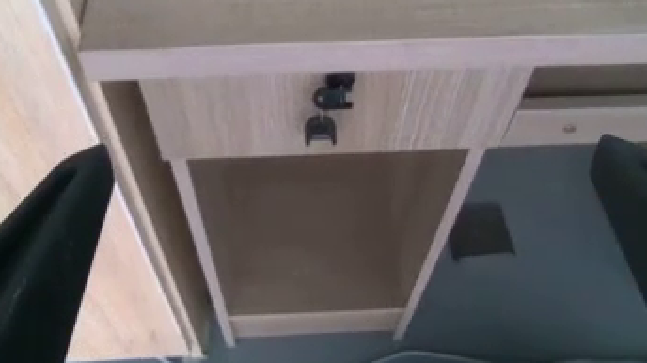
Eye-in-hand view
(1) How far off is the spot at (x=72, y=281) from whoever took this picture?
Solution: Depth: 0.106 metres.
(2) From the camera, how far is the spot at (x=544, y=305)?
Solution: It's roughly 1.058 metres from the lens.
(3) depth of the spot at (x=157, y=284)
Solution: Estimated at 0.694 metres.
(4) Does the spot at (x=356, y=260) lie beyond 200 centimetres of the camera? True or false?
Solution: false
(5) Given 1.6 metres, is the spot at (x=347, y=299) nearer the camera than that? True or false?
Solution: true
